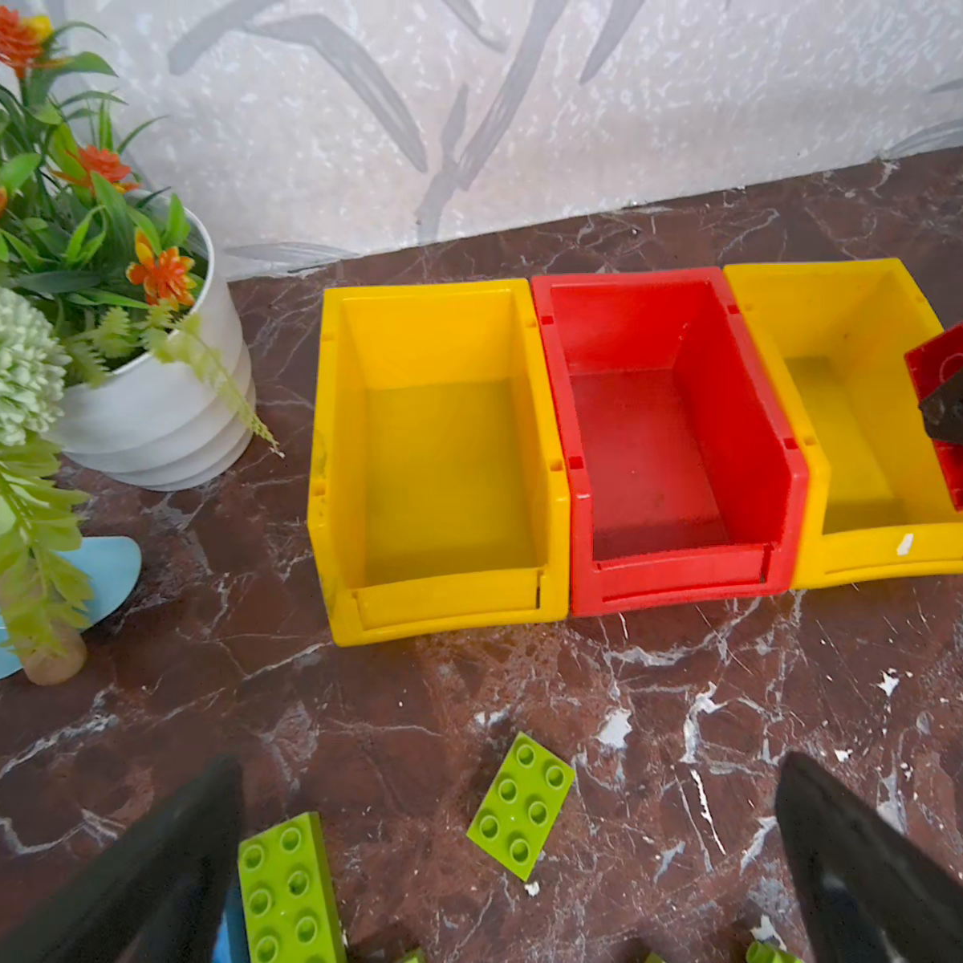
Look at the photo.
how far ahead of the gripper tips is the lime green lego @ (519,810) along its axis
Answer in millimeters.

Still 96 millimeters.

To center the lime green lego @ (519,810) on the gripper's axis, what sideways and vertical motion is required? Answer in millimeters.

It's 7 millimeters right and 150 millimeters down.

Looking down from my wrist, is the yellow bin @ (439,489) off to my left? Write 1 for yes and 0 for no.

1

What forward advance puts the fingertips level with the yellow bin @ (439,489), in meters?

It's 0.241 meters.

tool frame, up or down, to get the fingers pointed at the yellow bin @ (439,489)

Move the gripper down.

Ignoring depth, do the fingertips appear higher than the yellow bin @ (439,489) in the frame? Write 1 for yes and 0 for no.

0.

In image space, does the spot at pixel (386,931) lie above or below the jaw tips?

In the photo, the spot at pixel (386,931) is below the jaw tips.

